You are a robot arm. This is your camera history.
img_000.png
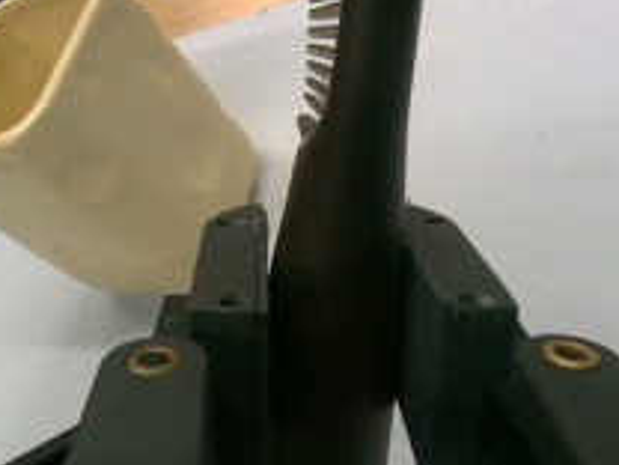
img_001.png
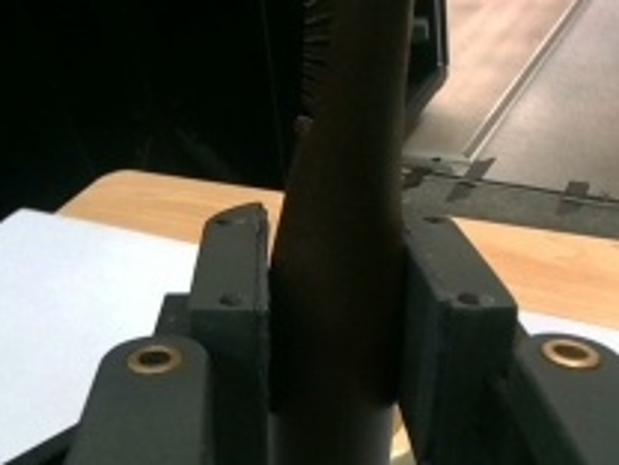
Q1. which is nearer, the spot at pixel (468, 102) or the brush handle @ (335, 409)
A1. the brush handle @ (335, 409)

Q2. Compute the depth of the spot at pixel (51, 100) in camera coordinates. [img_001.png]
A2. 1262 mm

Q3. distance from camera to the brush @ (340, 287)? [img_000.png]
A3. 89 mm

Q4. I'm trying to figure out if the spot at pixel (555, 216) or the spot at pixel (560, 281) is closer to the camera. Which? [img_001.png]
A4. the spot at pixel (560, 281)

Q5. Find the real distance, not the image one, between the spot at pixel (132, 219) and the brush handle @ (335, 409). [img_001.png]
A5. 466 mm

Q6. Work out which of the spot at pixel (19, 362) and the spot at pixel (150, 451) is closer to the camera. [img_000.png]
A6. the spot at pixel (150, 451)

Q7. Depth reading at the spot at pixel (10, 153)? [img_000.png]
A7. 201 mm

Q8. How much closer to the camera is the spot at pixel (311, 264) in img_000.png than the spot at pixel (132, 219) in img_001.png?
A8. 442 mm

